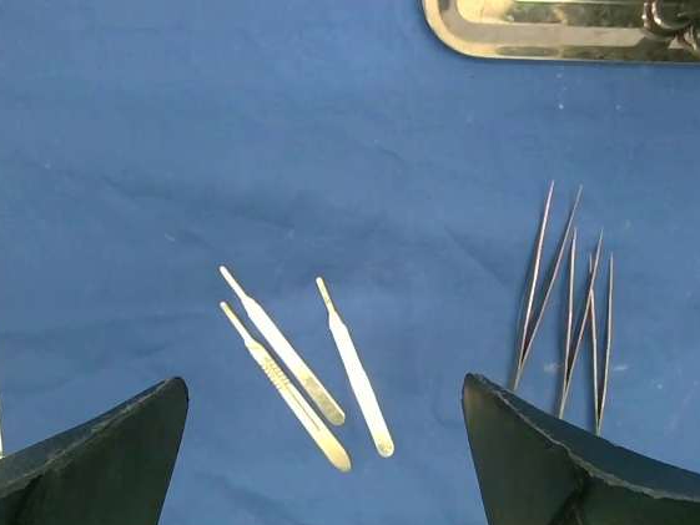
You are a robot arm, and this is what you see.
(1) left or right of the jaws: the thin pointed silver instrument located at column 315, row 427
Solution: left
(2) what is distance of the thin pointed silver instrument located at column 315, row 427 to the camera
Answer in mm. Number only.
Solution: 317
